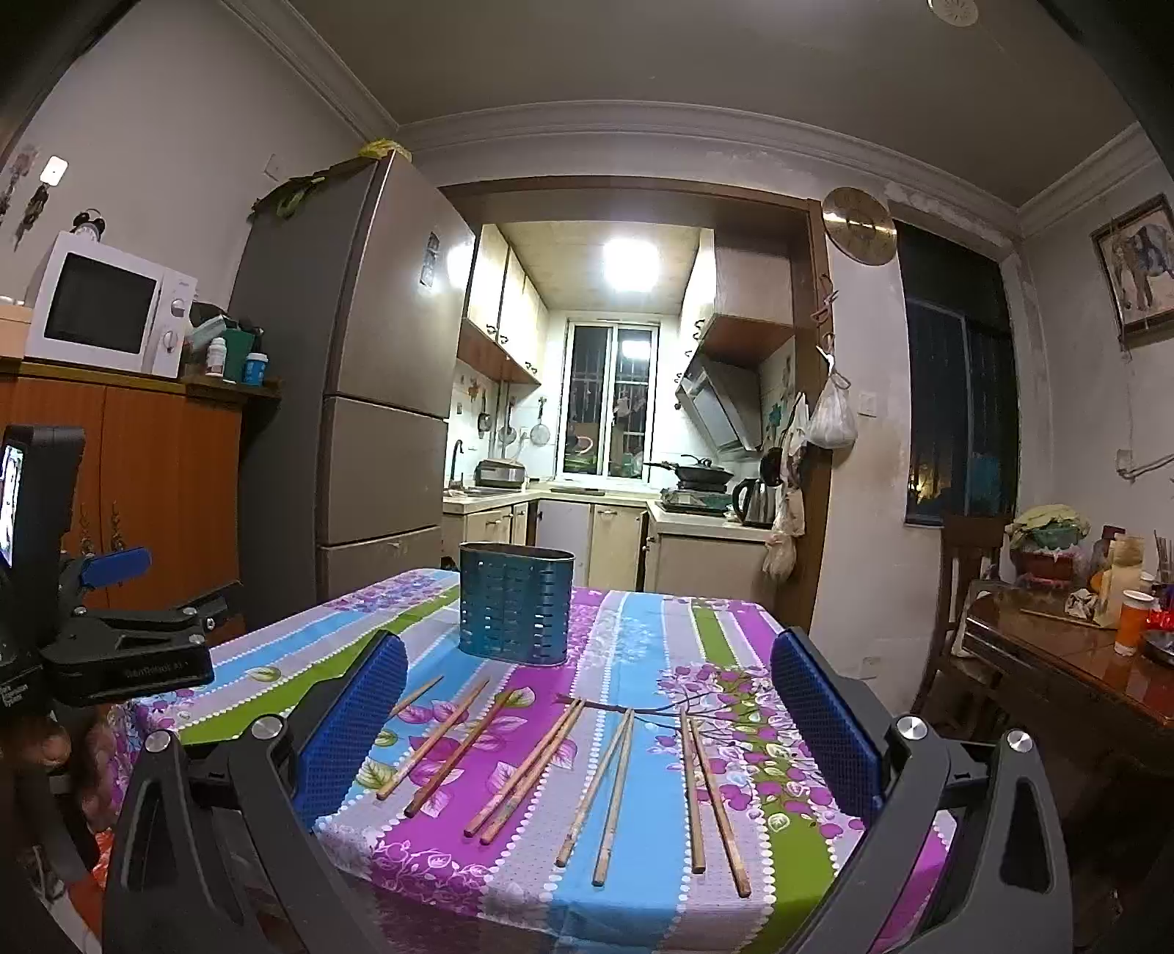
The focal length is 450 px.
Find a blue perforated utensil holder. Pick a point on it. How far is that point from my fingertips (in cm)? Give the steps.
Where the fingertips would meet: at (588, 624), depth ≈ 12.9 cm
Blue perforated utensil holder: at (515, 591), depth ≈ 54.3 cm
Forward = object depth - fingertip depth = 54.3 - 12.9 = 41.4 cm
Right of the fingertips ≈ -8.5 cm
Down from the fingertips ≈ 7.5 cm
Straight-line distance = sqrt(forward^2 + right^2 + down^2) = sqrt(41.4^2 + (-8.5)^2 + 7.5^2) = 42.9 cm
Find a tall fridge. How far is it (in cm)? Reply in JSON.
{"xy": [352, 286], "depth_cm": 88.9}
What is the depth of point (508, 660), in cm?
54.8
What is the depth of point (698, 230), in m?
2.12
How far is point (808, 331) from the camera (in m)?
1.51
